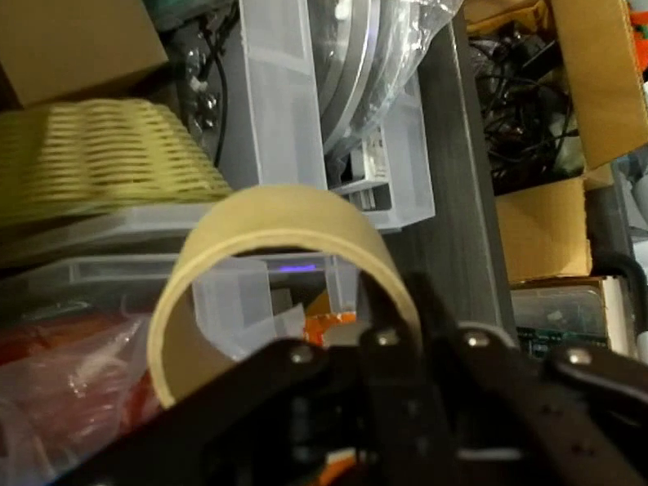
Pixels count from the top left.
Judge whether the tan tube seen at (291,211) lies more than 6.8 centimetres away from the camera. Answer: yes
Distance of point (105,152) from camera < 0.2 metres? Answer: no
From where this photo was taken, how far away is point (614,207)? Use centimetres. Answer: about 73.0 centimetres
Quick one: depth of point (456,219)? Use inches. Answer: about 16.9 inches
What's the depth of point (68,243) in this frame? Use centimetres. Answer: about 27.7 centimetres
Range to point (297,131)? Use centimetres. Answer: about 31.8 centimetres
